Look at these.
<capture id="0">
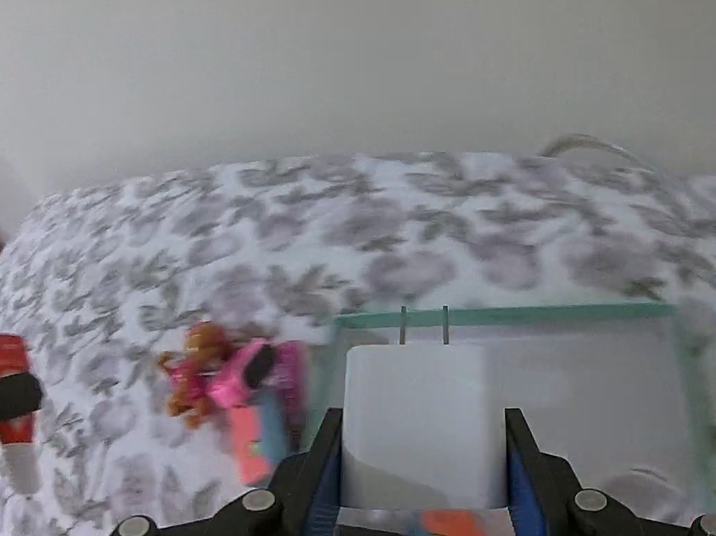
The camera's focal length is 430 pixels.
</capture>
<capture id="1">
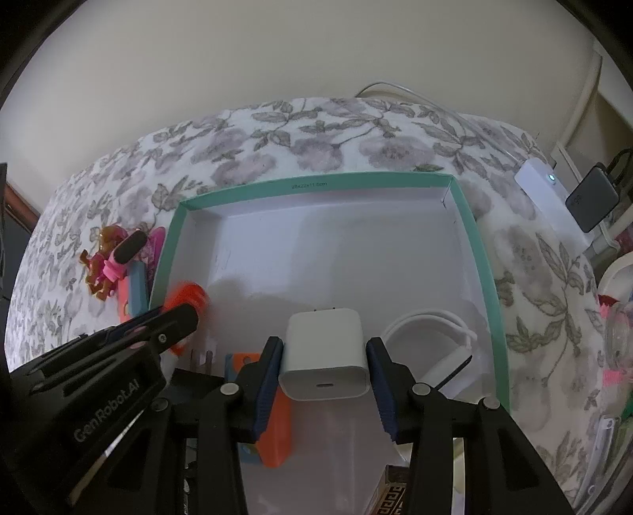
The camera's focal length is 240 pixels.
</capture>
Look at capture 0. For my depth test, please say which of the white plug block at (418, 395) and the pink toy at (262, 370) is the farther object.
The more distant is the pink toy.
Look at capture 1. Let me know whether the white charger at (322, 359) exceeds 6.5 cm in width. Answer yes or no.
no
